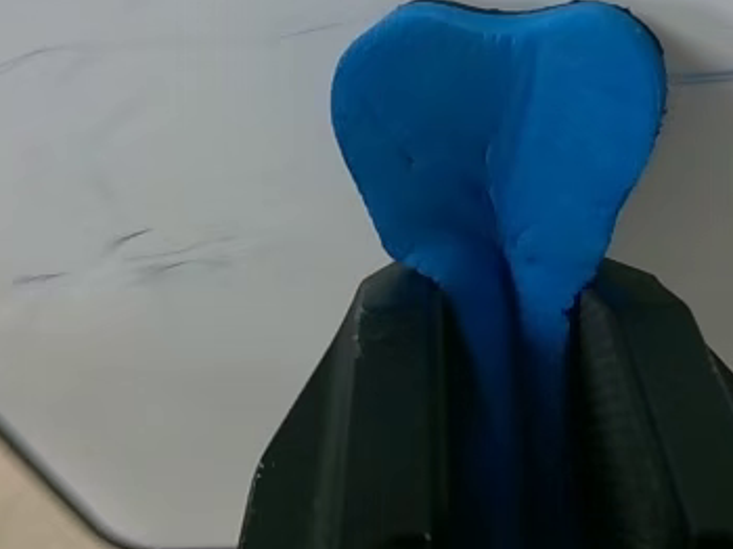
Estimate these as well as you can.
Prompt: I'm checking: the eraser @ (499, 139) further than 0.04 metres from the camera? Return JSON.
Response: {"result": true}

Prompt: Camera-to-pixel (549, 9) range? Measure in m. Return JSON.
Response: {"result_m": 0.083}

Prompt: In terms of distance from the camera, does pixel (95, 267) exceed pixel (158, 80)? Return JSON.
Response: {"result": true}

